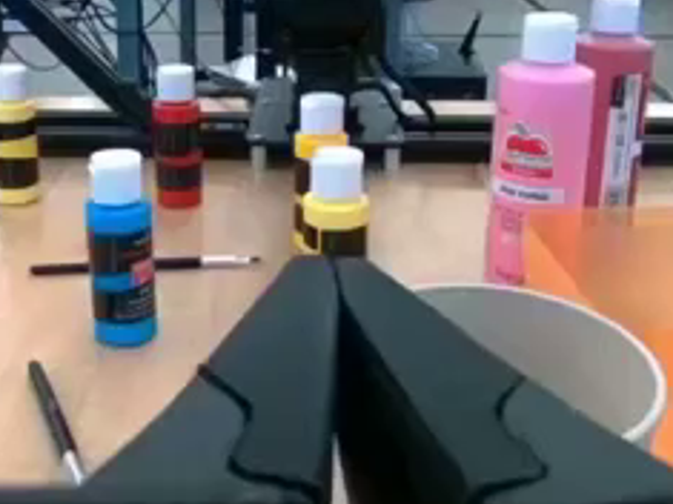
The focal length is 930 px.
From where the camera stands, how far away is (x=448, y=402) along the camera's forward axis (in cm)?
7.3

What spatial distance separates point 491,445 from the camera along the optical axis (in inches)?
2.63

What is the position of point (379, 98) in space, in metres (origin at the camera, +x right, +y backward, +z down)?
(0.036, -0.791, -0.131)

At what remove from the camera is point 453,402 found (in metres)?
0.073

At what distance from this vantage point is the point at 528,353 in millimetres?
288

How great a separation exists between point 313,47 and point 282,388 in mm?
682

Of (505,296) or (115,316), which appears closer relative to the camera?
(505,296)

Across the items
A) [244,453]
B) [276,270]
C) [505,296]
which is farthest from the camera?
[276,270]

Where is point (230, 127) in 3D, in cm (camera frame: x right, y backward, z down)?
(-8.8, -76.3, -10.4)

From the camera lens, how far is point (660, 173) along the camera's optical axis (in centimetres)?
75.9

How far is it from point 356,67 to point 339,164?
30.1 centimetres

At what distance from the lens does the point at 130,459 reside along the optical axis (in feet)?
0.207

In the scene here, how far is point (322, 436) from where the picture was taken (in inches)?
2.65

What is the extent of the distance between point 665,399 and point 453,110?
67.7 cm

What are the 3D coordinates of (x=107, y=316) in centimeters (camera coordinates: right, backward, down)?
(-12.0, -48.3, 3.3)

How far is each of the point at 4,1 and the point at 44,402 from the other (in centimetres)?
41.2

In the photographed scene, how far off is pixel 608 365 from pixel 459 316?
0.046m

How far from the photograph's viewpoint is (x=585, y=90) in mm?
490

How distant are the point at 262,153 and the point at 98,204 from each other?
300mm

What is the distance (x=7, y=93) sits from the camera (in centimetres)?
62.7

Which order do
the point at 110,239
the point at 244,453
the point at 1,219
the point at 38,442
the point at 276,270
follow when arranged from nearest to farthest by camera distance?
the point at 244,453 < the point at 38,442 < the point at 110,239 < the point at 276,270 < the point at 1,219

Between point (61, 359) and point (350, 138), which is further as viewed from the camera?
point (350, 138)

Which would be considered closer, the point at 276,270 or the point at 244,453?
the point at 244,453
